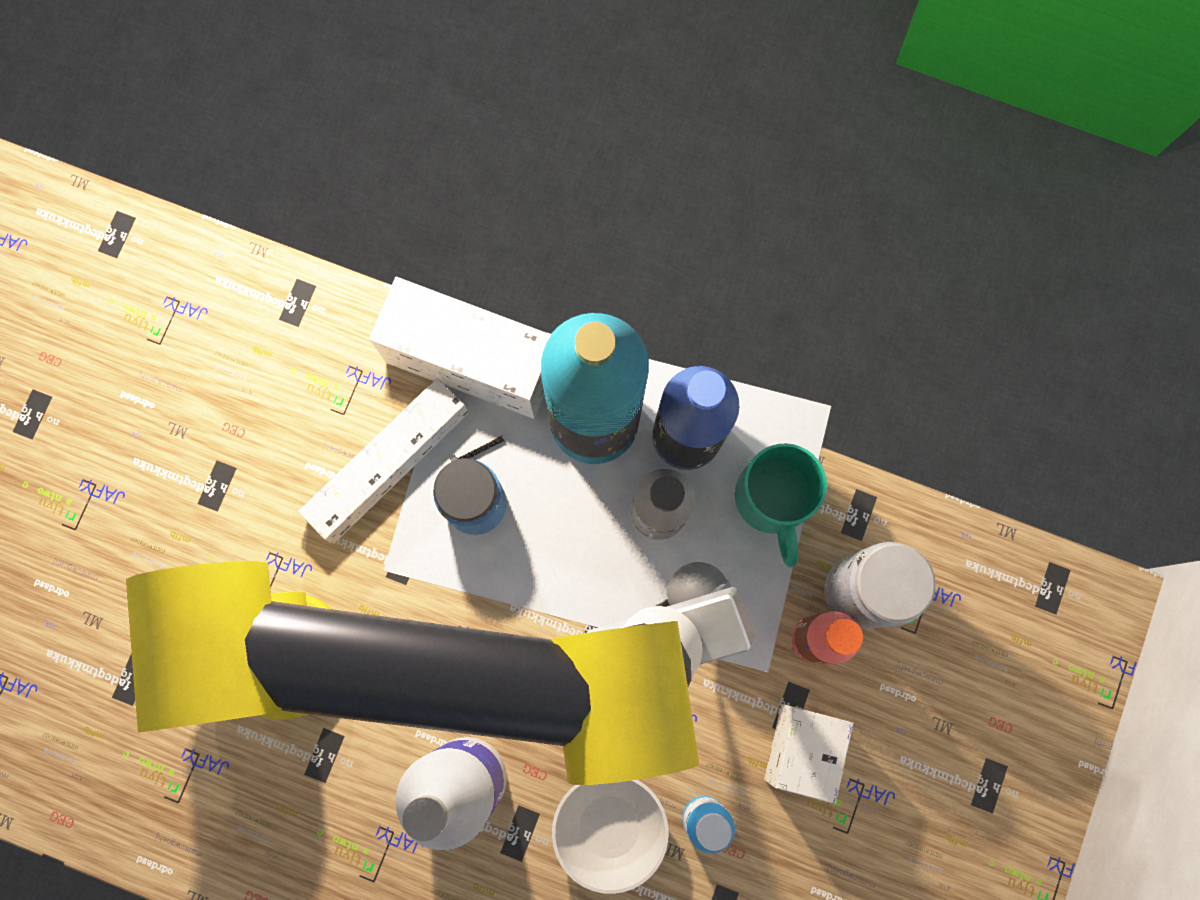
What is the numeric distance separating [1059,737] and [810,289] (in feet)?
3.737

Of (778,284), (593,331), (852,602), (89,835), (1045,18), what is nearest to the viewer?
(593,331)

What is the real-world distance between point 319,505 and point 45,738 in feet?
1.123

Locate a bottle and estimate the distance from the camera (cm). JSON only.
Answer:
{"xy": [694, 417], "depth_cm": 104.2}

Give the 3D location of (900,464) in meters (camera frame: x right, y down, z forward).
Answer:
(0.515, 0.025, 2.123)

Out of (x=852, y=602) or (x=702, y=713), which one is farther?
(x=702, y=713)

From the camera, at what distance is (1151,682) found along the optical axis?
3.769 ft

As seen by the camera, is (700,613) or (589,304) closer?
(700,613)

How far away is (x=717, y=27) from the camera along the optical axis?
2253 mm

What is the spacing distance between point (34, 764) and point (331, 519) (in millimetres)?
365

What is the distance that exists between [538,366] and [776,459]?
10.12 inches

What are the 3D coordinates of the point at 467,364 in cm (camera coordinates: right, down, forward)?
(-12.2, -7.9, 114.1)

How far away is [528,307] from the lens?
216.5 cm

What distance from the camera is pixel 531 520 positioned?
121.2 cm

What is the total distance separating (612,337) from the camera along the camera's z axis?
3.026 ft

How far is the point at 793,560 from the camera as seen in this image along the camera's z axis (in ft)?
3.756

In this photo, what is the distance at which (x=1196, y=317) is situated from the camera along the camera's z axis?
216.9 centimetres

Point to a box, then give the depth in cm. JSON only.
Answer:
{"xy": [384, 462], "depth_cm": 117.6}

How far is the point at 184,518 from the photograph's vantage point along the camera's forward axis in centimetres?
121.1
